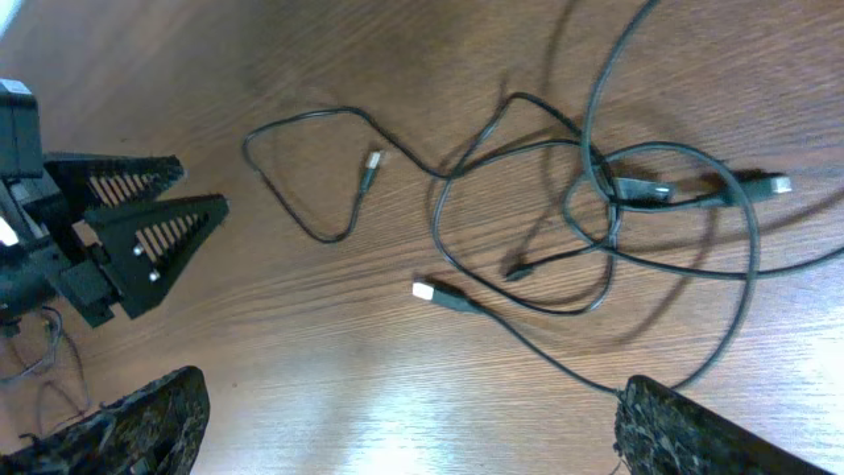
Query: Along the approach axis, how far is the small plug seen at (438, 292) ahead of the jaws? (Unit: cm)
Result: approx. 19.2 centimetres
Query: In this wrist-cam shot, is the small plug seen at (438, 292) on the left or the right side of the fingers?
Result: right
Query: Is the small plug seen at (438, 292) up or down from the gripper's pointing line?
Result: down
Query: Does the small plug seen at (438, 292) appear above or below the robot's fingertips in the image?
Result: above
